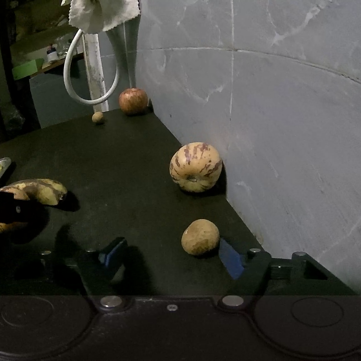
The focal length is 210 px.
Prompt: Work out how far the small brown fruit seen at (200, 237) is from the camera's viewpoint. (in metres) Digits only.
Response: 0.149

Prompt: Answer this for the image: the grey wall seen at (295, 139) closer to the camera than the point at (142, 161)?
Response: yes

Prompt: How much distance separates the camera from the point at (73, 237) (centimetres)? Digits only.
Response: 17.7

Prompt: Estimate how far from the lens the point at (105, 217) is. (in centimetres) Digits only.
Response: 20.0

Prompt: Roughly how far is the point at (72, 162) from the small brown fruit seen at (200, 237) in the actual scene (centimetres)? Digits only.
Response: 24.1

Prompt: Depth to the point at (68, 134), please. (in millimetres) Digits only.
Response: 382

